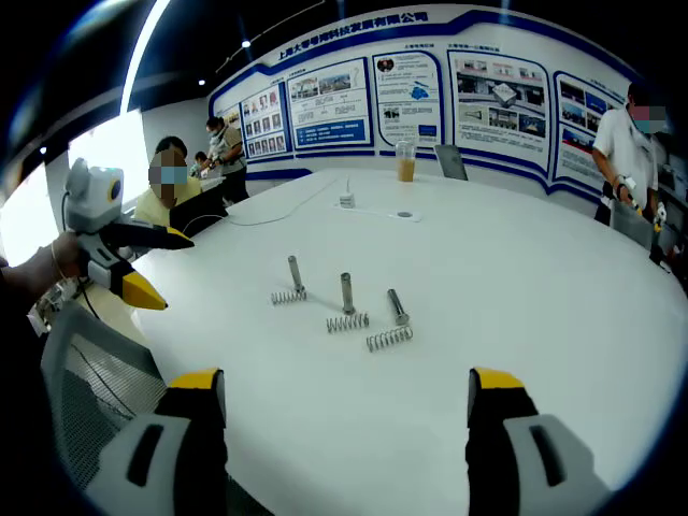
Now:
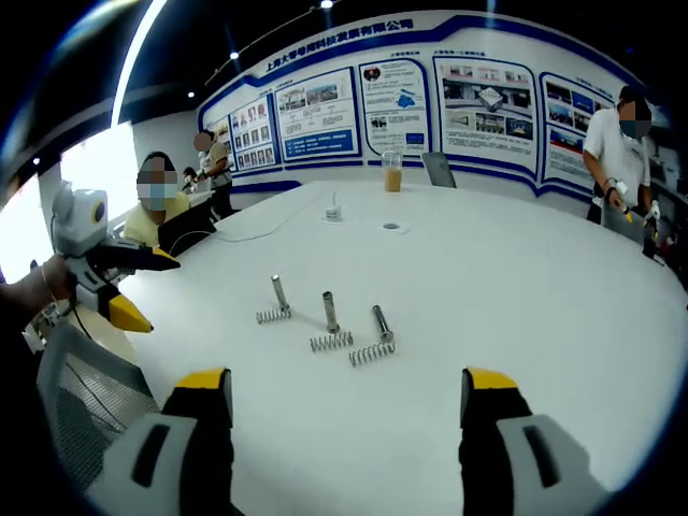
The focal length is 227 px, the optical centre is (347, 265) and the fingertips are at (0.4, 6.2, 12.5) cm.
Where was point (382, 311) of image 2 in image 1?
[397, 295]
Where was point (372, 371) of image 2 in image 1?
[387, 357]
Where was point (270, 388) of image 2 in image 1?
[283, 370]
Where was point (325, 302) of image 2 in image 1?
[342, 283]
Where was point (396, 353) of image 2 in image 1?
[412, 339]
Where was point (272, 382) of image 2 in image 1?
[285, 363]
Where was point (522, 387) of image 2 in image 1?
[528, 387]
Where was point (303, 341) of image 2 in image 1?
[319, 322]
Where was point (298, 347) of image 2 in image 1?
[313, 329]
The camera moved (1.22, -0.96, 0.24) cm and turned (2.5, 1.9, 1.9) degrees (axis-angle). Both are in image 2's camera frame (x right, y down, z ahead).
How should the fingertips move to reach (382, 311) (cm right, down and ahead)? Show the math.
Same point in image 1: (397, 295)
Lens distortion: small
Corrected for the turn = (397, 295) rotated by (-2.5, -1.9, -1.9) degrees = (391, 303)
Shift in x = 391 − 382 = 9 px, too small to triangulate
Estimated depth ≈ 30.8 cm
Right of the camera ≈ 4.8 cm
Down from the camera ≈ 6.4 cm
From the fingertips = (right, down, depth) − fingertips = (4.8, 6.4, 30.8) − (0.4, 6.2, 12.5) = (4.4, 0.2, 18.3) cm
Between the fingers? no
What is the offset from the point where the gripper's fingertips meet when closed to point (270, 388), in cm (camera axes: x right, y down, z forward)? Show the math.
Same point in image 1: (283, 370)
Lens distortion: too large to triangulate
Estimated depth ≈ 21.2 cm
Right of the camera ≈ -8.5 cm
Down from the camera ≈ 13.5 cm
From the fingertips = (right, down, depth) − fingertips = (-8.5, 13.5, 21.2) − (0.4, 6.2, 12.5) = (-8.9, 7.3, 8.7) cm
Between the fingers? no
